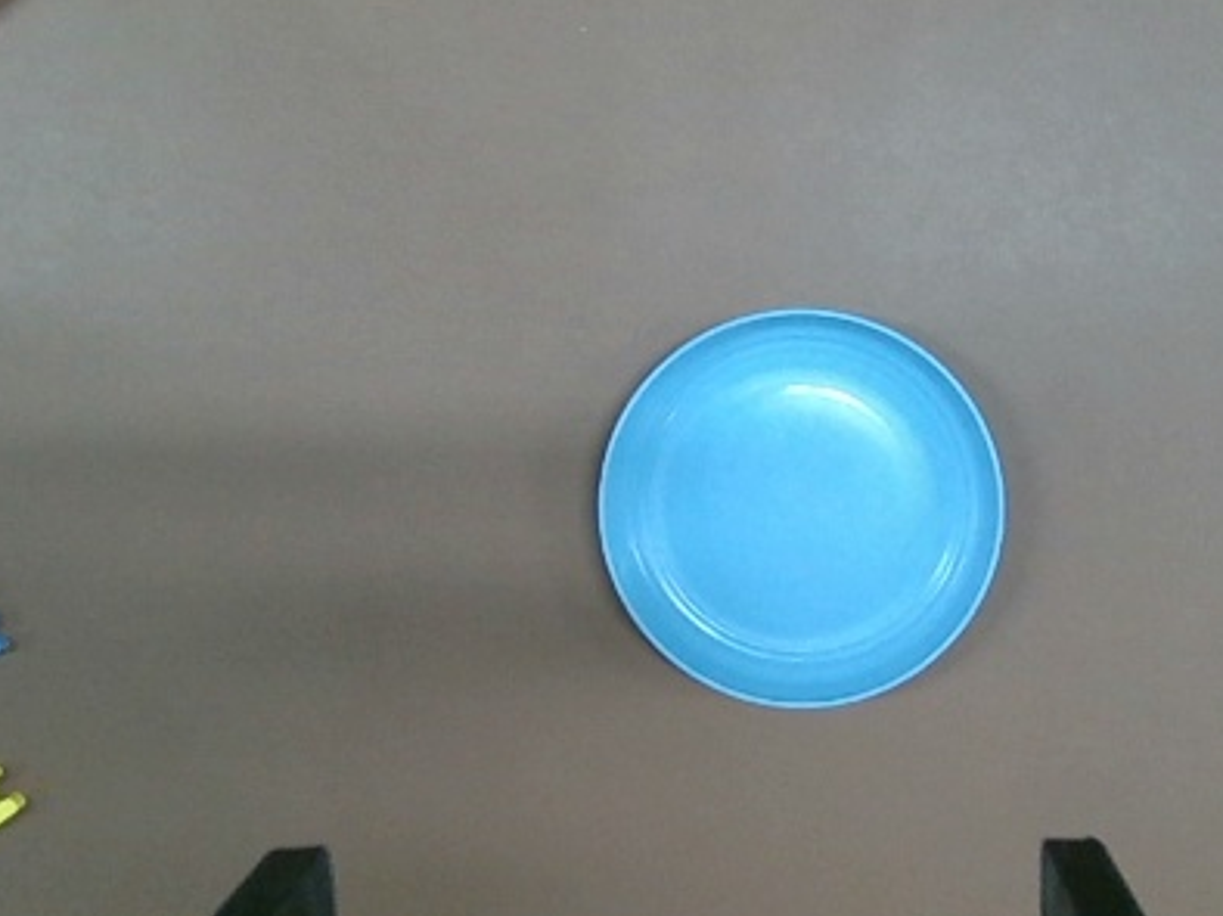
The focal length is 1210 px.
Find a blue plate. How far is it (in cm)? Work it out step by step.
Location: (802, 492)
Edge pixels: (600, 509), (1004, 509)
Size in pixels = 1004 - 600 = 404 px
True size ≈ 19.7 cm
Distance = focal length · true size / size in pixels = 1210 · 19.7 / 404 = 59.0 cm
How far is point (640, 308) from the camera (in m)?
0.60
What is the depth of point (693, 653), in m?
0.60
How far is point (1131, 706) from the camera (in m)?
0.61
